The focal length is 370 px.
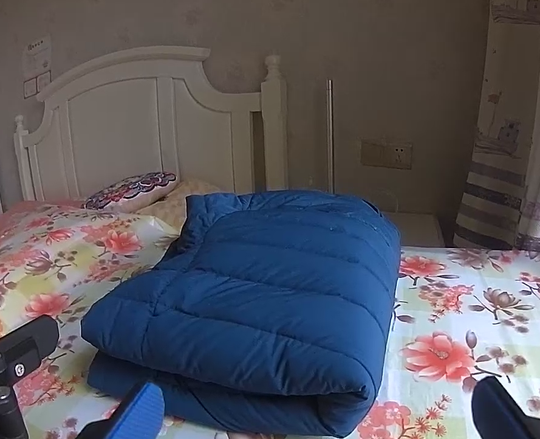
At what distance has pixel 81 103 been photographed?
147.9 centimetres

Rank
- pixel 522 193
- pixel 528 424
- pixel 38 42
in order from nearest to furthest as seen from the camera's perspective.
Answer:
pixel 528 424, pixel 522 193, pixel 38 42

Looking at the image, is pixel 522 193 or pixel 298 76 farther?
pixel 298 76

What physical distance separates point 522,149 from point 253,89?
86.8 centimetres

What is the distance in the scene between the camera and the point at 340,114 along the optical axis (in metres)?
1.178

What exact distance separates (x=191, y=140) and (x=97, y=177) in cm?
52.3

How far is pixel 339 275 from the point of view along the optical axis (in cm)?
29.7

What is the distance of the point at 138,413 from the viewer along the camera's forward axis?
0.290 feet

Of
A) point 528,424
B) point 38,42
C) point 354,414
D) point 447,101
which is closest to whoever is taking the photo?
point 528,424

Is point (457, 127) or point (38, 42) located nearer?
point (457, 127)

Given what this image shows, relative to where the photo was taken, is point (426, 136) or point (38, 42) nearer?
point (426, 136)

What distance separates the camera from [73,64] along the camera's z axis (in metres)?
1.509

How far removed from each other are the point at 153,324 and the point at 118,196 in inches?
38.03

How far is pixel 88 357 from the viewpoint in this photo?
1.173 feet

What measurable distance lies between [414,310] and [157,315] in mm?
282

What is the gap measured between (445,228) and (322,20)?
2.609 feet

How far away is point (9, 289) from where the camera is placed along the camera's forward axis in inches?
18.56

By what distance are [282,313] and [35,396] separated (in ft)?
0.895

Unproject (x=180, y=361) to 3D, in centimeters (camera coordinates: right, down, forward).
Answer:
(-6.7, 9.9, 25.3)

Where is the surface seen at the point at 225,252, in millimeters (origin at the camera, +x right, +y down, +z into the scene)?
(-40, 29, 339)

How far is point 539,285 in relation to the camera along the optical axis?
16.41 inches

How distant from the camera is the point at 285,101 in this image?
47.84 inches

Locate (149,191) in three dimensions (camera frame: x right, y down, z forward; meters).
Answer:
(-0.388, -0.097, 1.181)
